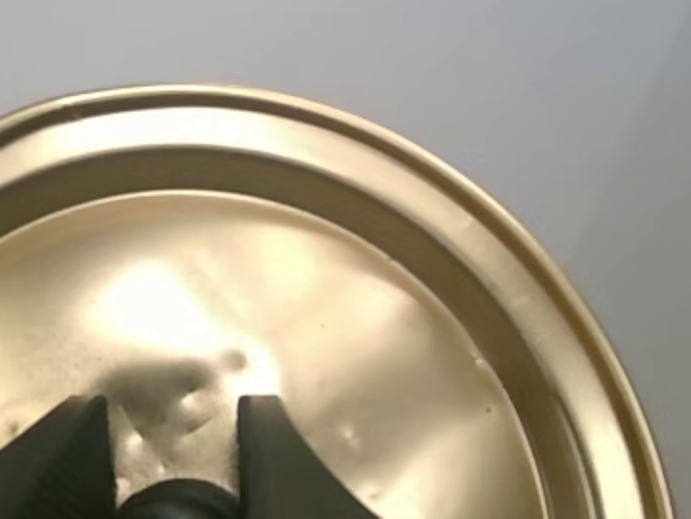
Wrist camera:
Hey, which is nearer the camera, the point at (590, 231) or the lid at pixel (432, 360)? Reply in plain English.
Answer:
Of the point at (590, 231) and the lid at pixel (432, 360), the one in front from the camera's view is the lid at pixel (432, 360).
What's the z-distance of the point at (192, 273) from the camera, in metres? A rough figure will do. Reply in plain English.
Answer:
The distance from the camera to the point at (192, 273) is 0.14 m.
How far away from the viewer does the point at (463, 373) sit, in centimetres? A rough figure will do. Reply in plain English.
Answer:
The z-distance from the camera to the point at (463, 373) is 15 cm.
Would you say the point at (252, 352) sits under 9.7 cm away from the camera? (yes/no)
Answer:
No
